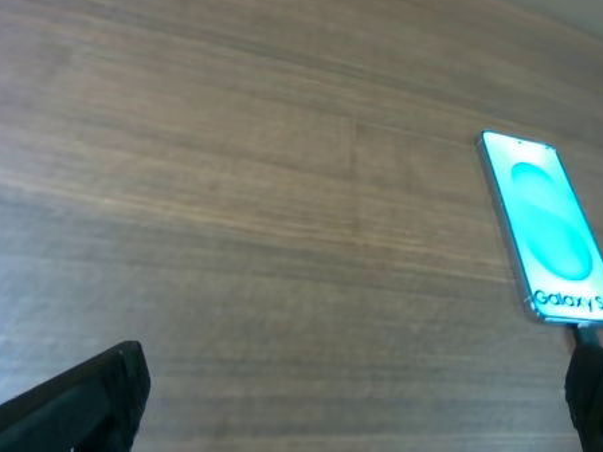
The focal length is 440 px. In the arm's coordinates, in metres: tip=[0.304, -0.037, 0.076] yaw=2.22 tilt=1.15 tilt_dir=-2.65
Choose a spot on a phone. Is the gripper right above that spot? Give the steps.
Phone: at (564, 279)
Going straight down, the gripper lands at: (275, 441)
Gap right in the image ≈ 0.158 m
Gap up in the image ≈ 0.097 m
Image right, in the arm's axes = (cos(yaw), sin(yaw)) = (cos(2.22), sin(2.22)) = (-0.605, 0.797)
Image up, in the arm's axes = (-sin(yaw), cos(yaw)) = (-0.797, -0.605)
Move = gap right * image right + gap up * image up = 0.158 * (-0.605, 0.797) + 0.097 * (-0.797, -0.605) = (-0.173, 0.067) m
Target = tip + move = (0.304, -0.037) + (-0.173, 0.067) = (0.131, 0.030) m
Length of the move = sqrt((-0.173)^2 + 0.067^2) = 0.186 m
Lined up (within 0.02 m)? 0.186 >= 0.02, so no
